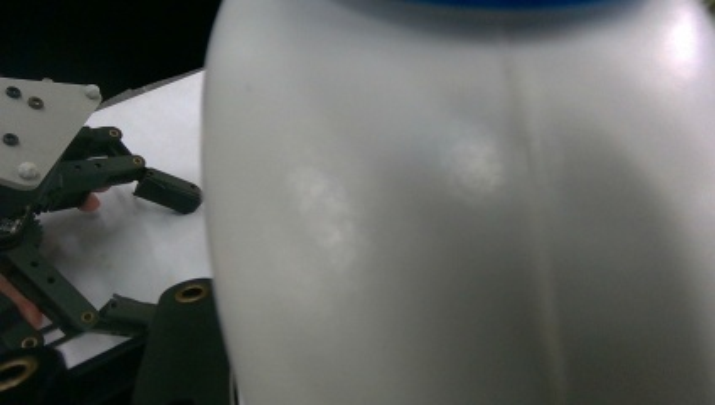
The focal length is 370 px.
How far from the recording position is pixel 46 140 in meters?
0.16

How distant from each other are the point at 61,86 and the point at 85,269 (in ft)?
0.42

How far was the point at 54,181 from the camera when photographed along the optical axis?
19.3 cm

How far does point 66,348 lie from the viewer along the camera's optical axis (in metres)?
0.21

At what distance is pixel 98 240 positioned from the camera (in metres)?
0.25

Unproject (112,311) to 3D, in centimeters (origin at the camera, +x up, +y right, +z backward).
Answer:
(-5.5, -12.2, -18.2)

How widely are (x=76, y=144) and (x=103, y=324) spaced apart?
10.9cm

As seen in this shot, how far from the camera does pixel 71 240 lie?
9.90 inches

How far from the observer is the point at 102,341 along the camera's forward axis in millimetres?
211

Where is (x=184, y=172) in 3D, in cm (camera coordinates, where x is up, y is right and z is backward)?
(2.3, -13.6, -28.9)

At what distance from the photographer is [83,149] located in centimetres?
22.0

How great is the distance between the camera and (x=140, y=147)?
0.30 metres

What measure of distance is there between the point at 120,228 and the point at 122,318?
98 millimetres

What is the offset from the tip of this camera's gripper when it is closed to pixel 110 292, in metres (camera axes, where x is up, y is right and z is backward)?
(-0.051, -0.165, -0.118)

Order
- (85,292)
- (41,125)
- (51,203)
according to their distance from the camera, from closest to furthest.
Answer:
(41,125) < (51,203) < (85,292)

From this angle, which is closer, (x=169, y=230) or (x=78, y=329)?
(x=78, y=329)

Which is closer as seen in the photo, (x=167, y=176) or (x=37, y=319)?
(x=37, y=319)

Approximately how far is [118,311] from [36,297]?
1.34 inches

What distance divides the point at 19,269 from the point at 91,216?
108 millimetres

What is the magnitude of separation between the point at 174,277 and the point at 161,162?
106 mm

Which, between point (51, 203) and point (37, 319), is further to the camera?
point (51, 203)

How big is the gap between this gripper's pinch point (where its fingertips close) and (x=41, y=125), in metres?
0.16

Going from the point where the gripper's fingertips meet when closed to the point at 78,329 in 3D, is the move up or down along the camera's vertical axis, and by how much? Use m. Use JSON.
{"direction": "down", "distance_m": 0.054}

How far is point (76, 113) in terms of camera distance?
0.561 ft

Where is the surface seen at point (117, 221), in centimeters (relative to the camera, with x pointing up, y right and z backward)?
(-1.4, -17.2, -26.2)

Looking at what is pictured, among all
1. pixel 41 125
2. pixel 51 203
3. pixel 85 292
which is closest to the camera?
pixel 41 125
